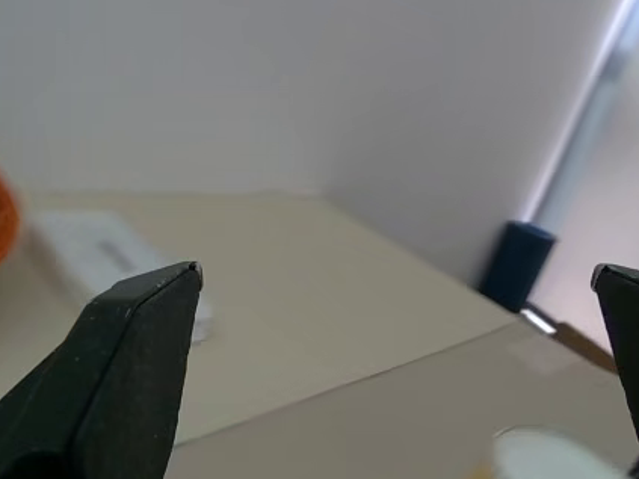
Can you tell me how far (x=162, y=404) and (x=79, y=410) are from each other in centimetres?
2.3

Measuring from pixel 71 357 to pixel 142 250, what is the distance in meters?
0.486

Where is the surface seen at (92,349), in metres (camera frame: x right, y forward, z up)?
(-0.026, 0.069, -0.013)

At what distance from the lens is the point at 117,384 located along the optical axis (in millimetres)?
68

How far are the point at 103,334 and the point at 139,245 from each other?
48.9 cm

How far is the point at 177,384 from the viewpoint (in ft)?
0.301

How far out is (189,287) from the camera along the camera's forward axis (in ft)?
0.329

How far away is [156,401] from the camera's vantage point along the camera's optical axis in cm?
8.0

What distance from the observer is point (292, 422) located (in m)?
0.428

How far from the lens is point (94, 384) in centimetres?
6.4

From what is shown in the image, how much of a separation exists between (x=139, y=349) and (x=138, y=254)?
0.470 m

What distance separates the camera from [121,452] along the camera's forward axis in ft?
0.224

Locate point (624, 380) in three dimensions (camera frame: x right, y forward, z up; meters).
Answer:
(0.048, 0.092, -0.022)

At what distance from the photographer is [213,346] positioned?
48.8cm

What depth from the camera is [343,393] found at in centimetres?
48.3

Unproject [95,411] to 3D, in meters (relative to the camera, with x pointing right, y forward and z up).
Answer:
(-0.023, 0.063, -0.018)
